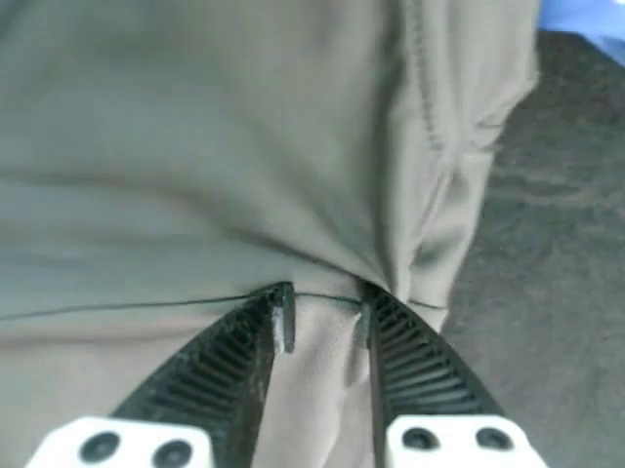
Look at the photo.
Are the camera and the surface at <504, 119> separated by more than 0.3 m? (yes/no)
no

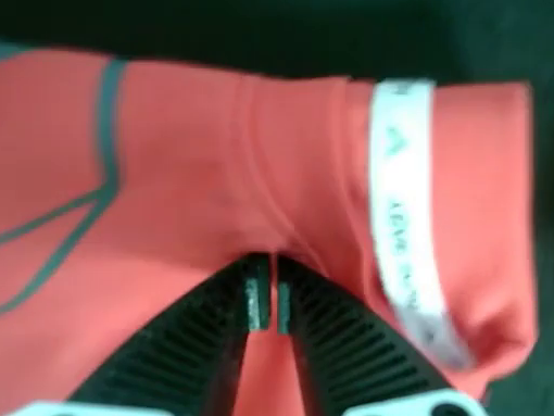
Are the camera and the surface at <78, 273> separated by more than 0.27 m? (yes/no)
no

